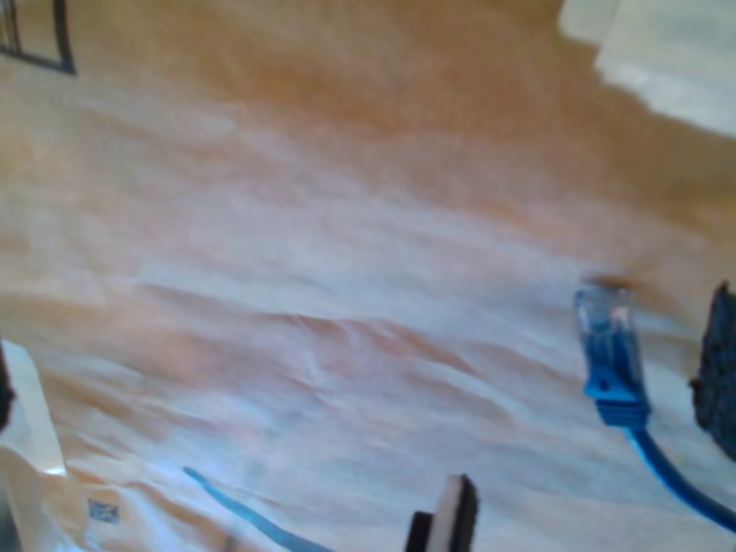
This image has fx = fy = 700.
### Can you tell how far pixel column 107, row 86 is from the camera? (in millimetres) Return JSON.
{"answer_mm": 199}

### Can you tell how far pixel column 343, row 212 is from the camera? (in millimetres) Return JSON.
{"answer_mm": 201}

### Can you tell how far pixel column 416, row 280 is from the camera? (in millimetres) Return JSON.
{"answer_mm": 209}

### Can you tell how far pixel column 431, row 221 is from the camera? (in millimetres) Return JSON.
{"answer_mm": 192}

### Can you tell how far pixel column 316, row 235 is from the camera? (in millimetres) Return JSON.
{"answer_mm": 211}

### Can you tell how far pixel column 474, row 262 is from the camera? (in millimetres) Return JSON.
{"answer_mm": 197}

